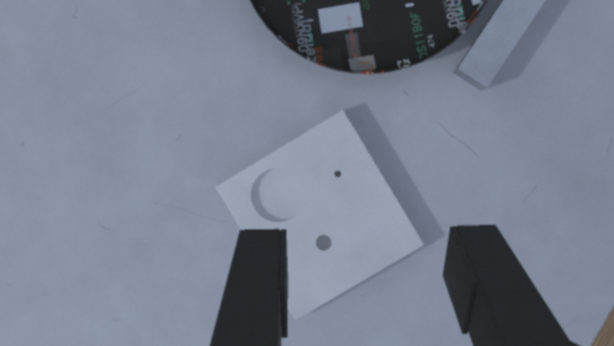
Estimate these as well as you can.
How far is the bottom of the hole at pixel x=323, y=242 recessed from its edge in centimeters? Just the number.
0.6
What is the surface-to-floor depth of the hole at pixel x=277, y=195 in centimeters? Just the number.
0.3
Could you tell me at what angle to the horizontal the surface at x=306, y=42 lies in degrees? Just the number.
23
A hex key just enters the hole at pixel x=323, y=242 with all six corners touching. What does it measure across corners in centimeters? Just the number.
1.0
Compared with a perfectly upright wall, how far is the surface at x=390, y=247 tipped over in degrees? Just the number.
90
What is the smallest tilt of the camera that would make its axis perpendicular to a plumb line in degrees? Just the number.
88
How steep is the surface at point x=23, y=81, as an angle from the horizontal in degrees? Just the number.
0
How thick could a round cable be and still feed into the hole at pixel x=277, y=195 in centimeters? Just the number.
3.4
